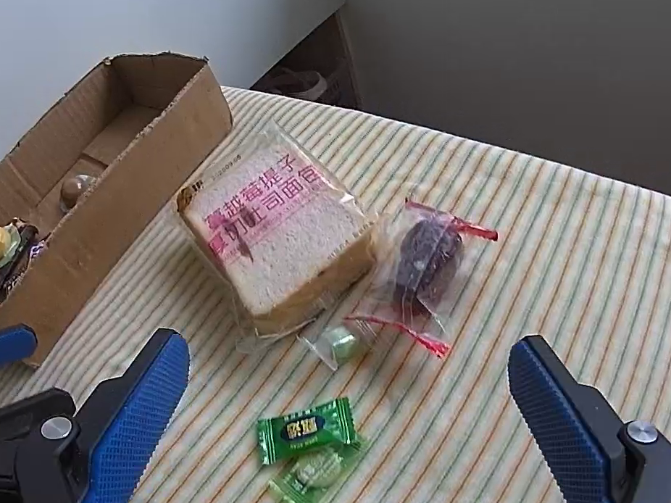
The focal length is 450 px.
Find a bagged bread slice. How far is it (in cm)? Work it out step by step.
Pixel: (276, 224)
Endpoints: (221, 272), (339, 185)
Apparent size = sqrt((339 - 221)^2 + (272 - 185)^2) = 147 px
Real size ≈ 7.8 cm
Depth = focal length * real size / apparent size = 450 * 7.8 / 147 = 23.9 cm
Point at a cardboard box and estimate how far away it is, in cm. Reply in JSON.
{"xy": [175, 125], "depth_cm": 29.6}
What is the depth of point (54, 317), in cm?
24.7
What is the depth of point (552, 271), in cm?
22.0
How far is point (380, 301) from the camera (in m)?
0.233
